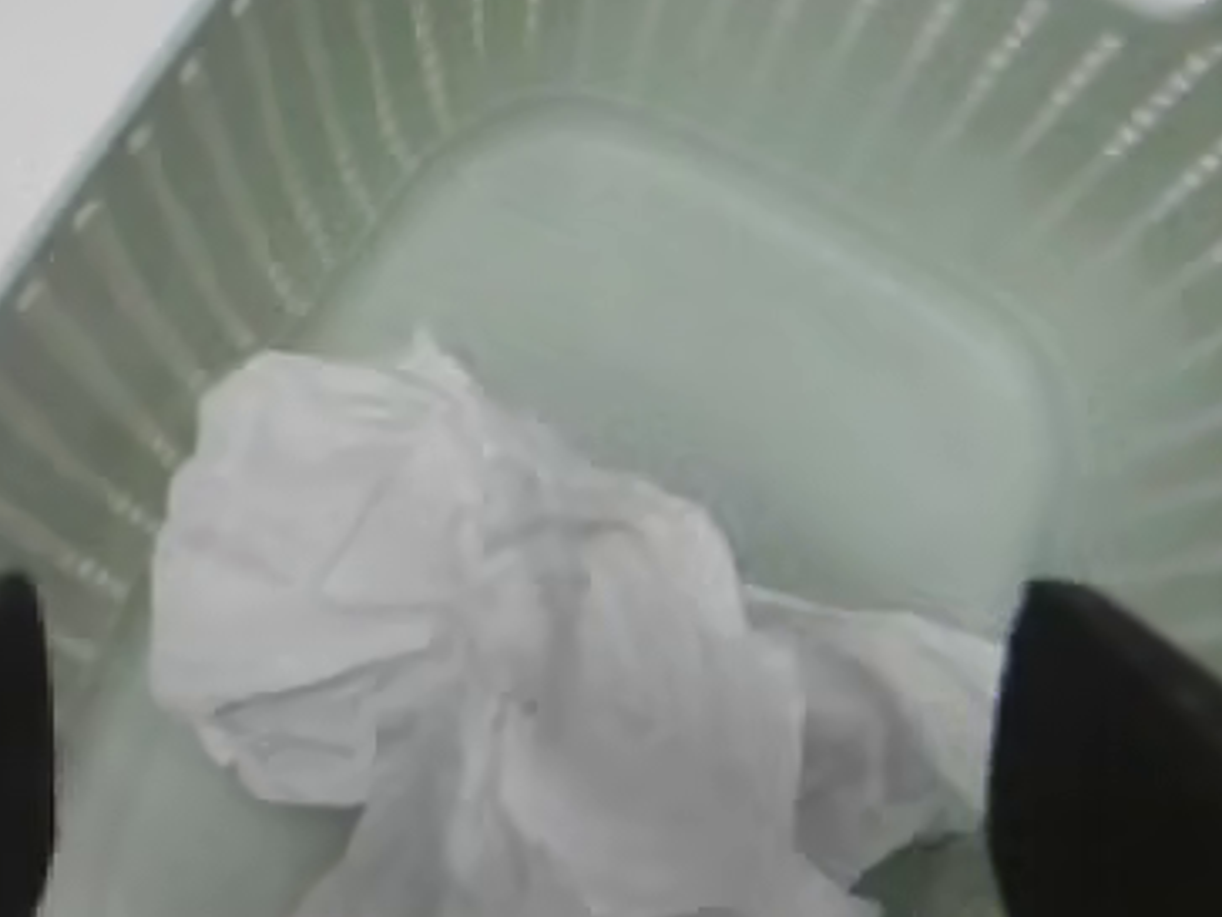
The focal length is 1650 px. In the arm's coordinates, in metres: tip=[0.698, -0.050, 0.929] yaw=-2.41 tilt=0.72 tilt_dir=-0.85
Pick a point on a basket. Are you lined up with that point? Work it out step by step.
Basket: pixel (988, 273)
Spot straight below the gripper: (485, 798)
Offset right in the image ≈ 0.097 m
Offset up in the image ≈ 0.099 m
Image right, in the arm's axes = (cos(yaw), sin(yaw)) = (cos(-2.41), sin(-2.41)) = (-0.744, -0.668)
Image up, in the arm's axes = (-sin(yaw), cos(yaw)) = (0.668, -0.744)
Move = offset right · image right + offset up · image up = 0.097 · (-0.744, -0.668) + 0.099 · (0.668, -0.744) = (-0.006, -0.138) m
Target = tip + move = (0.698, -0.050) + (-0.006, -0.138) = (0.692, -0.188) m
Length of the move = √((-0.006)² + (-0.138)²) = 0.138 m
Lined up (within 0.02 m)? 0.138 ≥ 0.02, so no
